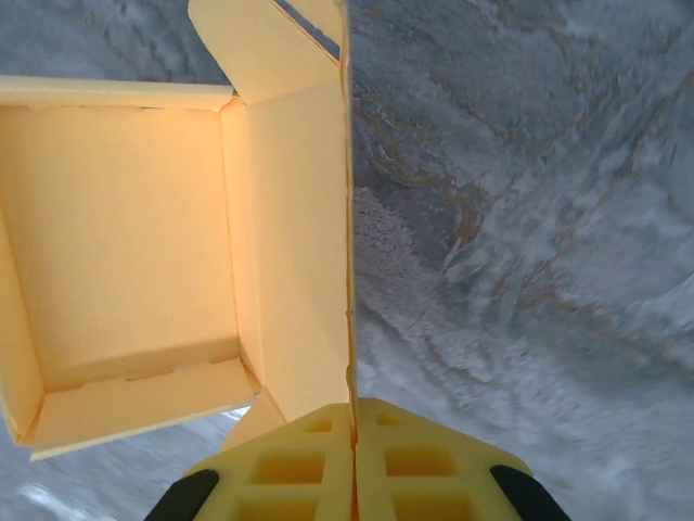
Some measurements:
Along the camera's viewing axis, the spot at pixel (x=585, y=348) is twenty-two centimetres out.
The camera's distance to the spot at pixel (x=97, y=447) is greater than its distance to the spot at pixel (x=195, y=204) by six centimetres.
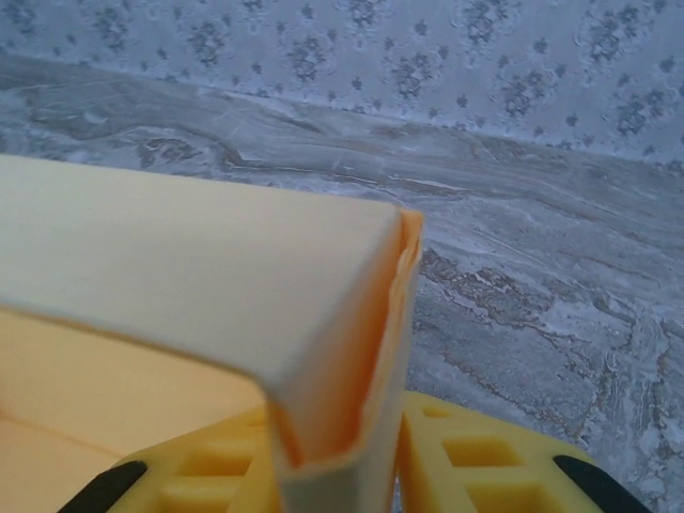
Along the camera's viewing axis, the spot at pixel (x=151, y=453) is seven centimetres out.
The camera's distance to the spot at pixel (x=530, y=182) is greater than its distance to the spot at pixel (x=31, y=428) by twenty-three centimetres.
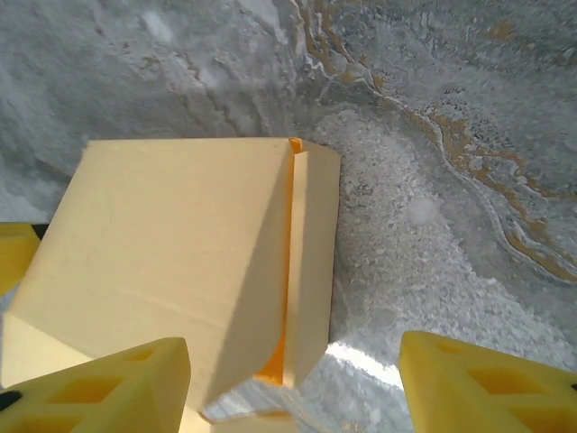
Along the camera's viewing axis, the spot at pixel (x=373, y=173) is sixteen centimetres out.
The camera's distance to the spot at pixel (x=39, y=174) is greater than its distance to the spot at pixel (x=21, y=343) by sixteen centimetres.
